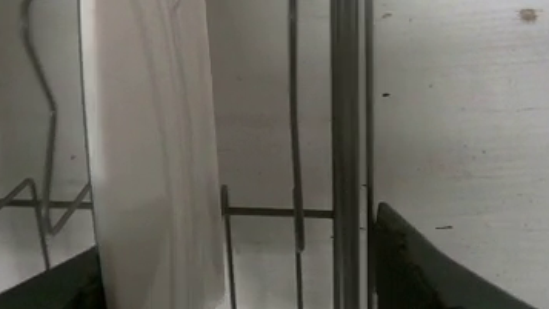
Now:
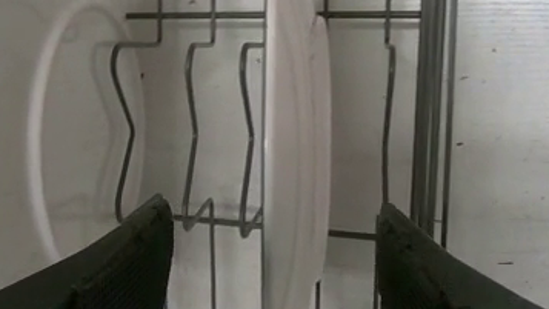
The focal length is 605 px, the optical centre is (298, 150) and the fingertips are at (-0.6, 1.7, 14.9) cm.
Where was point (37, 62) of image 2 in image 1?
out of view
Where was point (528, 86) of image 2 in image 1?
[462, 22]
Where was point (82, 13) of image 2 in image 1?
out of view
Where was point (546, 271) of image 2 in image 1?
[490, 233]
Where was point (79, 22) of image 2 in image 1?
out of view
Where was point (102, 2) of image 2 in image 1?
out of view
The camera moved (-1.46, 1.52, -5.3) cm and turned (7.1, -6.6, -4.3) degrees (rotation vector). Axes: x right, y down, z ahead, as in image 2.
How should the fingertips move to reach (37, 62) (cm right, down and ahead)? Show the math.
Match in image 1: out of view, so can't triangulate
Depth by eye ≈ 22.3 cm
Right of the camera = (x − centre x) × depth / focal length = (37 − 298) × 22.3 / 605 = -9.6 cm
Down from the camera = (y − centre y) × depth / focal length = (62 − 150) × 22.3 / 605 = -3.2 cm
From the fingertips = (right, down, depth) − fingertips = (-9.6, -3.2, 22.3) − (-0.6, 1.7, 14.9) = (-9.0, -4.9, 7.4) cm
Between the fingers? no
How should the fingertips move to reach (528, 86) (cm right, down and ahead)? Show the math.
Match in image 1: (462, 22)
Lens distortion: small
Without the rotation = (462, 22) rotated by (-7.1, 6.6, 4.3) degrees = (543, 111)
Disparity in y = 111 − 86 = 25 px
Pixels from centre = 111 − 150 = -39 px
Depth = (focal length × move down − pixels from centre × move ahead) / disparity = (605 × 1.52 − (-39) × (-5.3)) / 25 = (919.6 − 206.7) / 25 = 712.9 / 25 = 28.5 cm
Right of the camera = (x − centre x) × depth / focal length = (528 − 298) × 28.5 / 605 = 10.8 cm
Down from the camera = (y − centre y) × depth / focal length = (86 − 150) × 28.5 / 605 = -3.0 cm
From the fingertips = (right, down, depth) − fingertips = (10.8, -3.0, 28.5) − (-0.6, 1.7, 14.9) = (11.4, -4.7, 13.6) cm
Between the fingers? no
